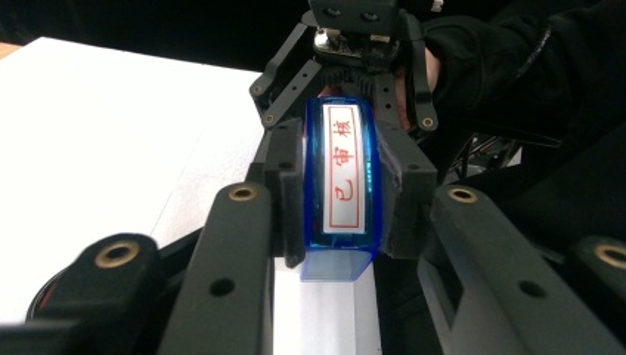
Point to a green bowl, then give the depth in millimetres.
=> Not in view
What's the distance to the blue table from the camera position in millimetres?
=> Not in frame
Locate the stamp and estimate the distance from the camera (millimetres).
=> (343, 178), 99 millimeters
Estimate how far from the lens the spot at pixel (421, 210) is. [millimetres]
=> 87
